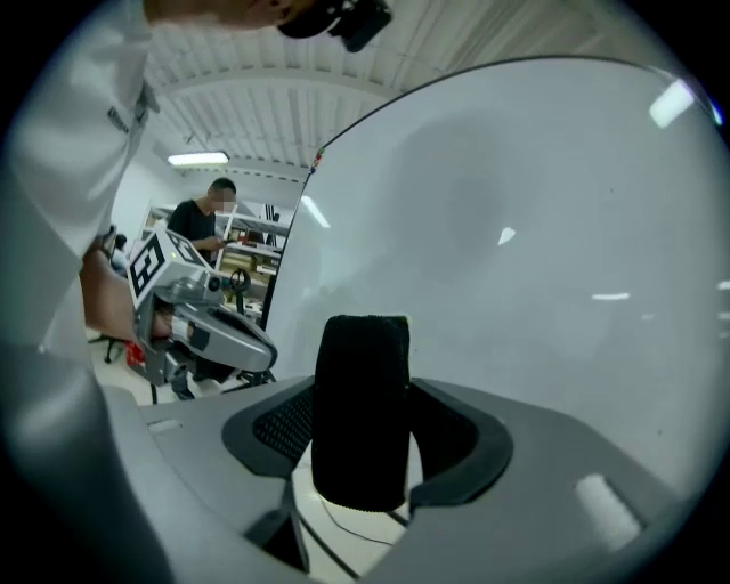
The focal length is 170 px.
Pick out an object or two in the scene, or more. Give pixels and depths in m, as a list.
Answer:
- black felt block eraser (361, 399): 0.092 m

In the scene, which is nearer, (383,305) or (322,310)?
(383,305)

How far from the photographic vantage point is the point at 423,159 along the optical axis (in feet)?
0.838

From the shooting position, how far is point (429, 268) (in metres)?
0.224

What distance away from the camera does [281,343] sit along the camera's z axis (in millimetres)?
559

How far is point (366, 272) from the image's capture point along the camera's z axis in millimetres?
307

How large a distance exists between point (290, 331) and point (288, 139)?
8.259 ft

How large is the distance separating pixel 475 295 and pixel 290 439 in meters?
0.209

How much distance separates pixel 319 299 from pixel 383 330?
327 millimetres

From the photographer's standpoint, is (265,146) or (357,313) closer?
(357,313)

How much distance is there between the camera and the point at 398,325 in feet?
0.334

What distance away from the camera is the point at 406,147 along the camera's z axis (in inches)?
11.31

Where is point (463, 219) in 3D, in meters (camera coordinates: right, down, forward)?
(0.126, -0.094, 0.199)

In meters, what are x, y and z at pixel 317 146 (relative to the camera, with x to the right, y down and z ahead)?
(-0.645, -1.884, 1.808)

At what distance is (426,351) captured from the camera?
20.7cm

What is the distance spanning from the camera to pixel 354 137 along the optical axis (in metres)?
0.451

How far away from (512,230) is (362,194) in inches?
12.17

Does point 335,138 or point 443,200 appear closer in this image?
point 443,200
